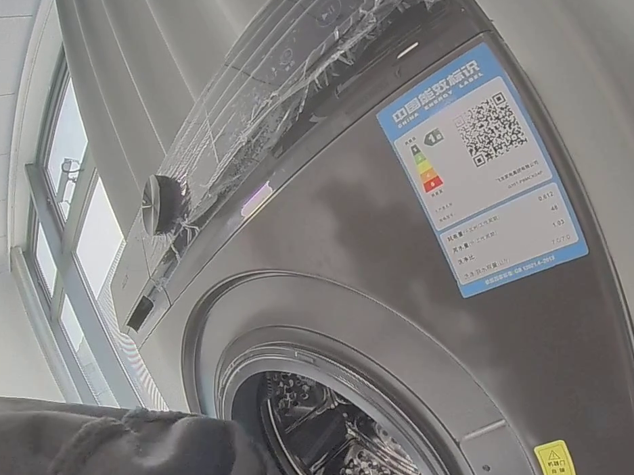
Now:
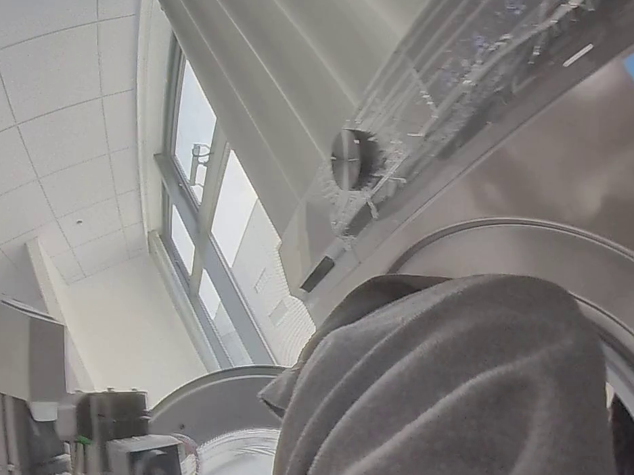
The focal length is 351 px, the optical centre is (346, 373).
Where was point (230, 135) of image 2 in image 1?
[96, 154]
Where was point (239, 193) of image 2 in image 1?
[106, 214]
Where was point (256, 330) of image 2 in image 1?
[119, 361]
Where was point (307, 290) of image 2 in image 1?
[134, 329]
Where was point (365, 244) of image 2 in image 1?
[174, 287]
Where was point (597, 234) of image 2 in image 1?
[356, 285]
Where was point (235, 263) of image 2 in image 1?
[102, 287]
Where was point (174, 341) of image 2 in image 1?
[32, 369]
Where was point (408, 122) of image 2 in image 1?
[200, 173]
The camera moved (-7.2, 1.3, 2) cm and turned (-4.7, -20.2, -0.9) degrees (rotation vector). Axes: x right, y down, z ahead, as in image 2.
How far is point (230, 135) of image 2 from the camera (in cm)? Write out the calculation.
In image 1: (96, 154)
Lens distortion: too large to triangulate
Depth by eye ≈ 118.0 cm
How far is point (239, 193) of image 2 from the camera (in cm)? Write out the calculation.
In image 1: (106, 214)
Lens distortion: too large to triangulate
Depth by eye ≈ 197.0 cm
